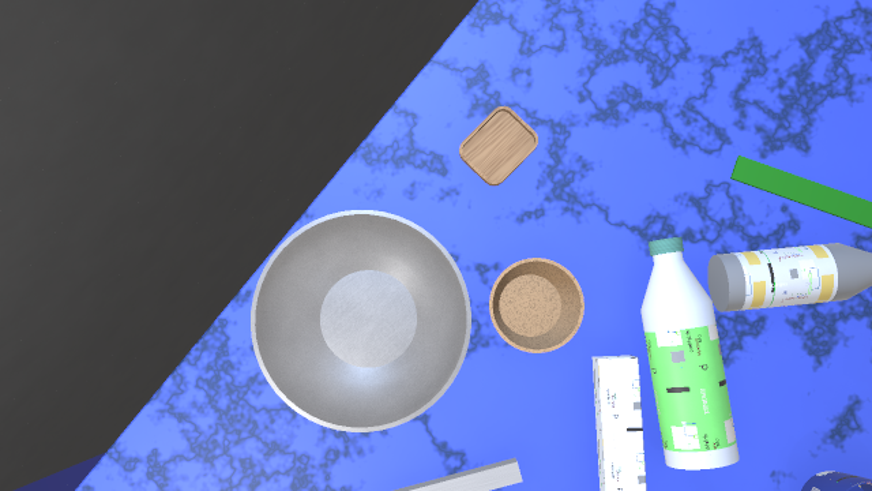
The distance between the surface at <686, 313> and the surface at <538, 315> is 0.13 metres.
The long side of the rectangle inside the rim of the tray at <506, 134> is 0.06 metres.
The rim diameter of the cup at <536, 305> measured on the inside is 0.08 metres.
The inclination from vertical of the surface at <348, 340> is 90°.
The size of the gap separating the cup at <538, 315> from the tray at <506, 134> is 0.08 metres.
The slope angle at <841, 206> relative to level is 0°.
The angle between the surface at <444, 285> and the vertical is 38°.
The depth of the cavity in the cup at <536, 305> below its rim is 0.05 metres.
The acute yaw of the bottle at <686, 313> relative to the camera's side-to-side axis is 82°.
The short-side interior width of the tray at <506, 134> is 0.05 metres.
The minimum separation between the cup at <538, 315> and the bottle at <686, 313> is 0.06 metres.
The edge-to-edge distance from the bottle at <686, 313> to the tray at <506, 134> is 0.14 metres.
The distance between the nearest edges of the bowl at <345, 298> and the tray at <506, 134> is 0.09 metres.
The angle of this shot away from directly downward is 5°.
